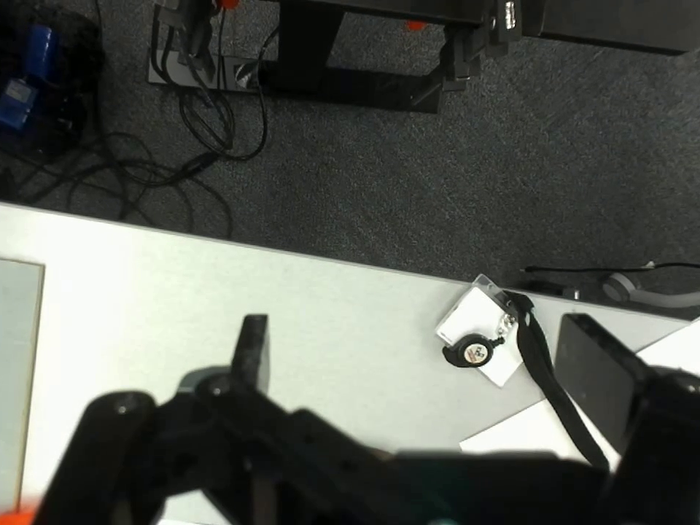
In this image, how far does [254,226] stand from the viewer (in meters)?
1.248

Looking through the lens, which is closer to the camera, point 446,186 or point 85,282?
point 85,282

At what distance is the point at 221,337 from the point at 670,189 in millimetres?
1184

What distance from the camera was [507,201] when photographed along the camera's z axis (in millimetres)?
1274

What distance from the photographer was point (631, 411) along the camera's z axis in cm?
12.5

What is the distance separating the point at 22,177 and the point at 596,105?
1298 mm

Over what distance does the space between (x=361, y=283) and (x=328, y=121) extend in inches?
32.11

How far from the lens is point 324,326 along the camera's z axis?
0.482m

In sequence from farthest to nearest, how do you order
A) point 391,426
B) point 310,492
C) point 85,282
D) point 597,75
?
point 597,75 → point 391,426 → point 85,282 → point 310,492

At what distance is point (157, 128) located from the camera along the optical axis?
117.9cm

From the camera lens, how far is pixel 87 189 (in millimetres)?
1181

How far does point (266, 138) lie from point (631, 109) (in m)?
0.820

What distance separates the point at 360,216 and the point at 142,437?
1.177 metres

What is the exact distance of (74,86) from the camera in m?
1.067

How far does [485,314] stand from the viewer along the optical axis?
18.86 inches

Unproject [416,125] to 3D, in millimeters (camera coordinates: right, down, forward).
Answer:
(150, -313, 1240)

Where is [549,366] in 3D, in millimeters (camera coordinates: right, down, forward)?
(174, 92, 487)

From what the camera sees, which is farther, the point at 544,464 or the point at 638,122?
the point at 638,122

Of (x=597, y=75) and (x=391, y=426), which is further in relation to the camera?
(x=597, y=75)

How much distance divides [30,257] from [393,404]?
353 millimetres

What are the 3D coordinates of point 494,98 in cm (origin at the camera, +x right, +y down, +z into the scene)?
(32.3, -36.9, 123.7)

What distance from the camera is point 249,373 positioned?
0.404ft

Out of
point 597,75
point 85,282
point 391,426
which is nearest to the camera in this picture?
point 85,282
